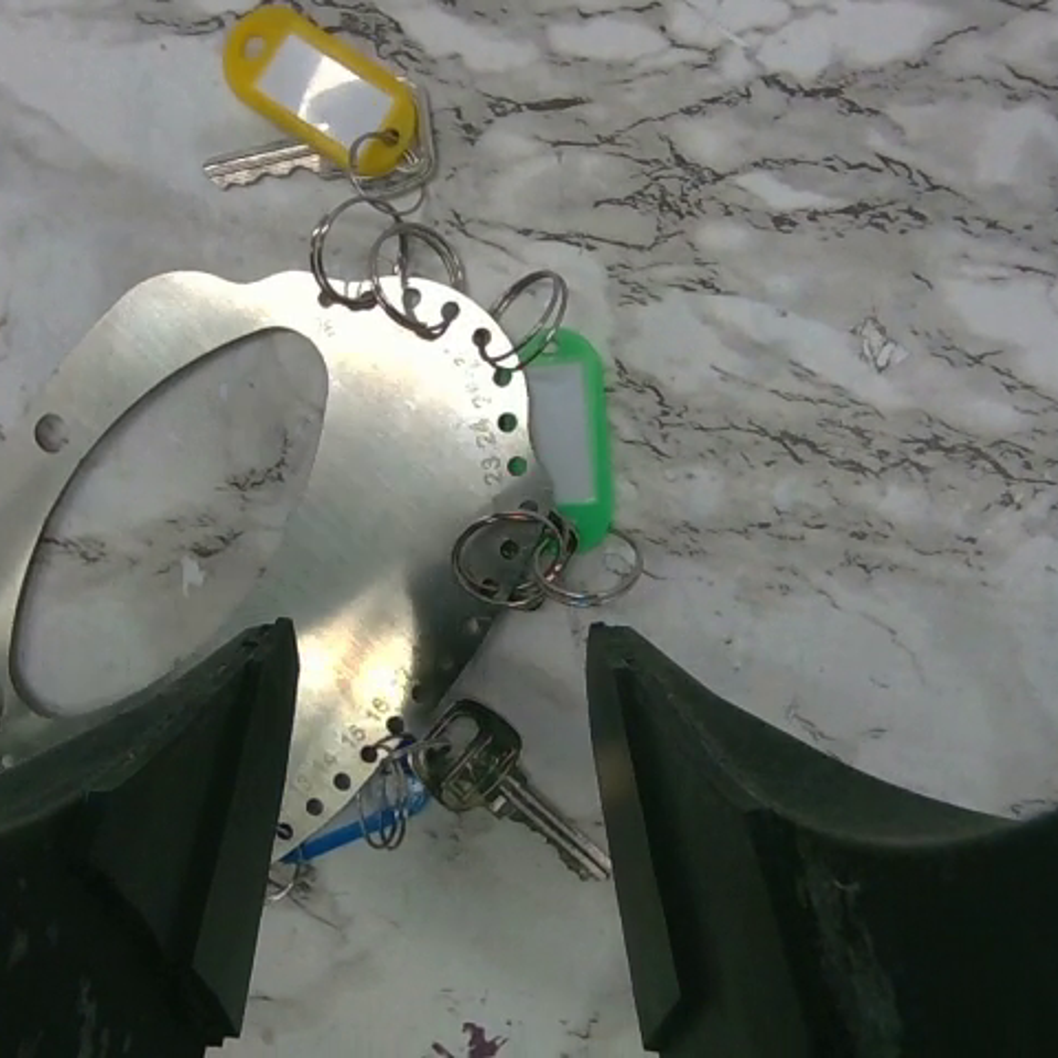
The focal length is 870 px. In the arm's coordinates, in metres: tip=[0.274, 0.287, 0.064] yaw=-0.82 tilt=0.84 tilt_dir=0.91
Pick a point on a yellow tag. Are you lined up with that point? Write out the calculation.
Yellow tag: pixel (320, 89)
Where the gripper would land if lowered straight down: (483, 612)
Offset right in the picture ≈ -0.034 m
Offset up in the picture ≈ 0.116 m
Picture right, in the arm's axes = (cos(yaw), sin(yaw)) = (cos(-0.82), sin(-0.82)) = (0.682, -0.731)
Picture up, in the arm's axes = (-sin(yaw), cos(yaw)) = (0.731, 0.682)
Move = offset right × picture right + offset up × picture up = -0.034 × (0.682, -0.731) + 0.116 × (0.731, 0.682) = (0.062, 0.104) m
New position = tip + move = (0.274, 0.287) + (0.062, 0.104) = (0.336, 0.391) m
Length of the move = √(0.062² + 0.104²) = 0.121 m
Lined up (within 0.02 m)? 0.121 ≥ 0.02, so no
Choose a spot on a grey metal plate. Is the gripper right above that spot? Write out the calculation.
Grey metal plate: pixel (417, 450)
Where the gripper would land if lowered straight down: (483, 612)
Offset right in the picture ≈ -0.015 m
Offset up in the picture ≈ 0.037 m
Picture right, in the arm's axes = (cos(yaw), sin(yaw)) = (cos(-0.82), sin(-0.82)) = (0.682, -0.731)
Picture up, in the arm's axes = (-sin(yaw), cos(yaw)) = (0.731, 0.682)
Move = offset right × picture right + offset up × picture up = -0.015 × (0.682, -0.731) + 0.037 × (0.731, 0.682) = (0.017, 0.036) m
New position = tip + move = (0.274, 0.287) + (0.017, 0.036) = (0.291, 0.323) m
Length of the move = √(0.017² + 0.036²) = 0.040 m
Lined up (within 0.02 m)? 0.040 ≥ 0.02, so no
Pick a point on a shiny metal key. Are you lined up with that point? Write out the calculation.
Shiny metal key: pixel (472, 770)
Where the gripper would land if lowered straight down: (483, 612)
Offset right in the picture ≈ -0.004 m
Offset up in the picture ≈ -0.036 m
Picture right, in the arm's axes = (cos(yaw), sin(yaw)) = (cos(-0.82), sin(-0.82)) = (0.682, -0.731)
Picture up, in the arm's axes = (-sin(yaw), cos(yaw)) = (0.731, 0.682)
Move = offset right × picture right + offset up × picture up = -0.004 × (0.682, -0.731) + (-0.036) × (0.731, 0.682) = (-0.029, -0.022) m
New position = tip + move = (0.274, 0.287) + (-0.029, -0.022) = (0.245, 0.265) m
Length of the move = √((-0.029)² + (-0.022)²) = 0.036 m
Lined up (within 0.02 m)? 0.036 ≥ 0.02, so no
